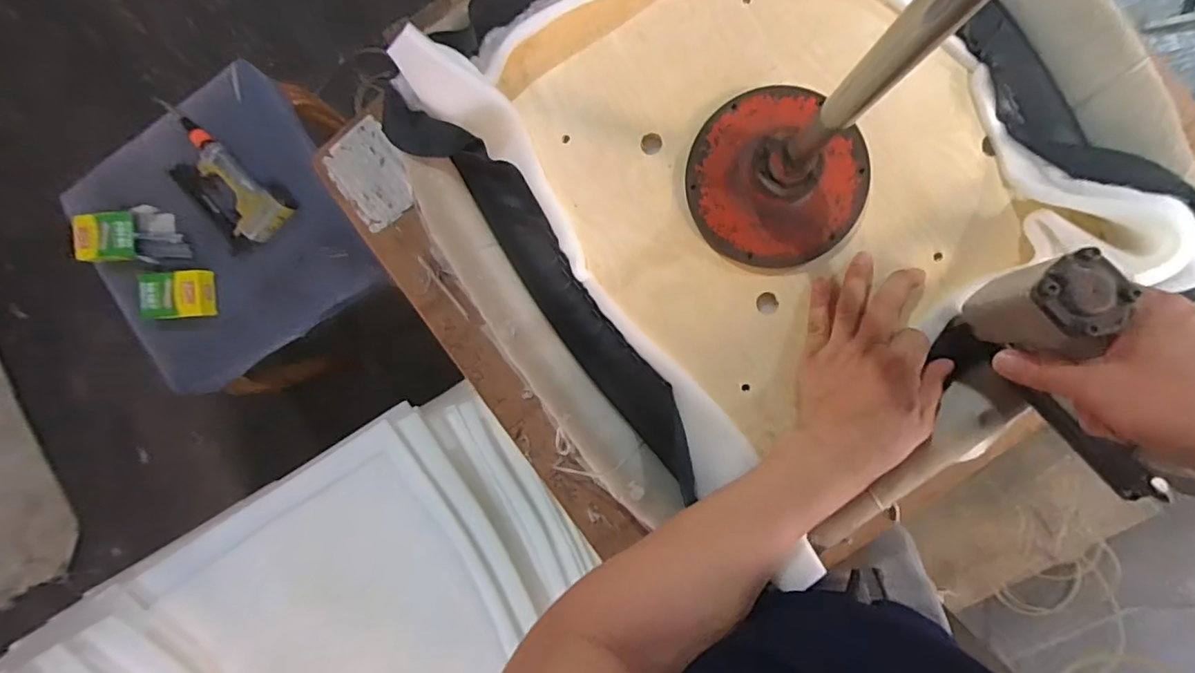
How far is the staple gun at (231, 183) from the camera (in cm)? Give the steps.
Edge pixels: (178, 115), (277, 231)
Physical span ≈ 25.9 cm
Span in pixels = √((277 − 178)² + (231 − 115)²) = 153 px
Focal length ≈ 550 px
Distance from the camera = focal length × physical span / span in pixels = 550 × 25.9 / 153 = 93.1 cm
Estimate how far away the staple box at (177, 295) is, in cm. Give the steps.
Edge pixels: (138, 298), (217, 293)
Physical span ≈ 13.3 cm
Span in pixels = √((217 − 138)² + (298 − 293)²) = 79 px
Distance from the camera = focal length × physical span / span in pixels = 550 × 13.3 / 79 = 92.6 cm
